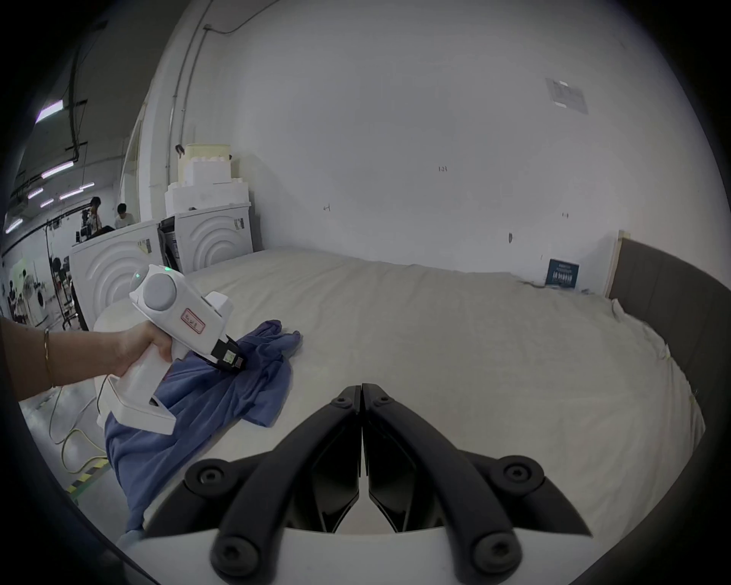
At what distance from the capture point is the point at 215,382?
0.911ft

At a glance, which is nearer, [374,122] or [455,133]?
[455,133]

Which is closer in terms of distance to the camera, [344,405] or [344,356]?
[344,405]

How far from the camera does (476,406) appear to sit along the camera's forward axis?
0.27 meters

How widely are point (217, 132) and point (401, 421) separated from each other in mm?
2452

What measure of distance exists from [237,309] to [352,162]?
3.019ft

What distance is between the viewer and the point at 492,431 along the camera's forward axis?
22.8 centimetres

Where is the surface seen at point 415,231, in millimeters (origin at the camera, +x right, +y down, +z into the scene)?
(242, -300, 1012)

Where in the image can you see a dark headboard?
[672,300]

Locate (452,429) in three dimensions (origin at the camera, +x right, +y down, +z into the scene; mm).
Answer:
(120, 187, 244)

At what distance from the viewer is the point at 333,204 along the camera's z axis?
1151 mm

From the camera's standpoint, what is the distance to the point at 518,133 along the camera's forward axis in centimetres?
61.7

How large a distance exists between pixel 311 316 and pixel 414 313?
260mm

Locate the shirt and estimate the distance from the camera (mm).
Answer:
(222,392), 266 mm

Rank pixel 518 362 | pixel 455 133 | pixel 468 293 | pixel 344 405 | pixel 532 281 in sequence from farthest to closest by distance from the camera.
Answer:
pixel 532 281
pixel 455 133
pixel 468 293
pixel 518 362
pixel 344 405

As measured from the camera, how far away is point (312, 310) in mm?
554

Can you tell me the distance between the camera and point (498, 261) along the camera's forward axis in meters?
0.88

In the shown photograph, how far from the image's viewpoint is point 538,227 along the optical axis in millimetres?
738

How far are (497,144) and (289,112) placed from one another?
4.064ft
